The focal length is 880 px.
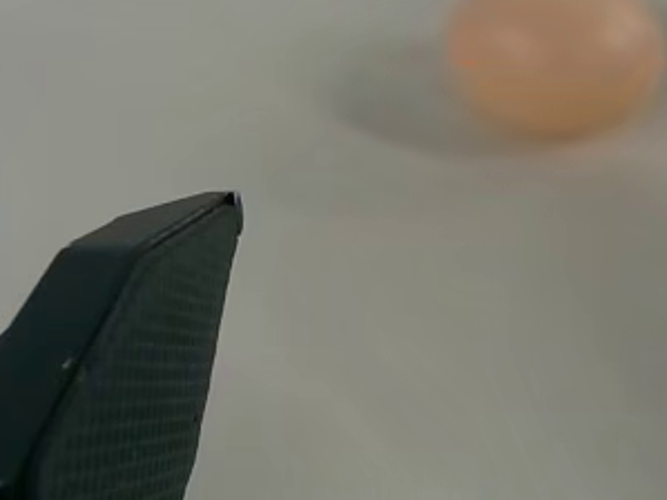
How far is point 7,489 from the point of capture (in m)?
0.061

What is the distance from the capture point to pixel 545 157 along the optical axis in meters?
0.194

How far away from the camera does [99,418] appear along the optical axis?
0.070m

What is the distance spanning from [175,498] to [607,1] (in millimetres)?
138

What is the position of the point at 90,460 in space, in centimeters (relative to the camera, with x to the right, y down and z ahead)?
(-1.7, 1.5, 6.9)

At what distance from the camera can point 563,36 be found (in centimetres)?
17.7

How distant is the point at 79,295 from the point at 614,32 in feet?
0.450

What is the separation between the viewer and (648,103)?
19.9 centimetres

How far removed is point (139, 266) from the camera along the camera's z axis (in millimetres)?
77

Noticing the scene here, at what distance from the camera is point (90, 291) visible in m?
0.074

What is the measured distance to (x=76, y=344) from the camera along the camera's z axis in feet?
0.226

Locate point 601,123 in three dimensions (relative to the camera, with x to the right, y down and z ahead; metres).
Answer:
(0.060, -0.028, 0.191)
